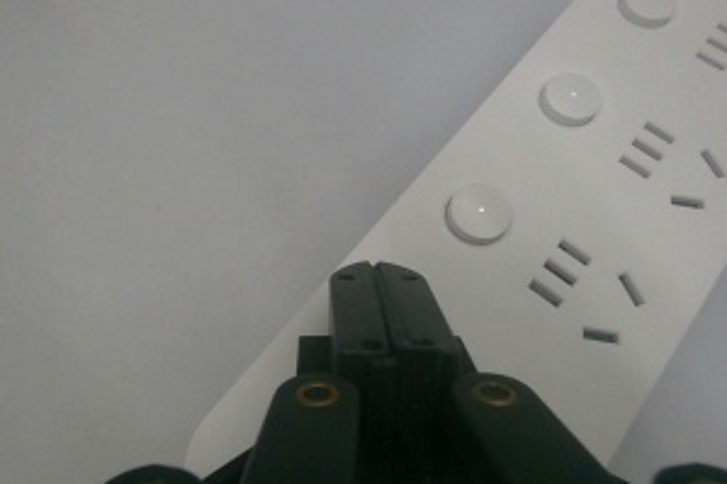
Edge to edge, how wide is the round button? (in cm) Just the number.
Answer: 1.4
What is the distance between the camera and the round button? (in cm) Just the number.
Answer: 11.9
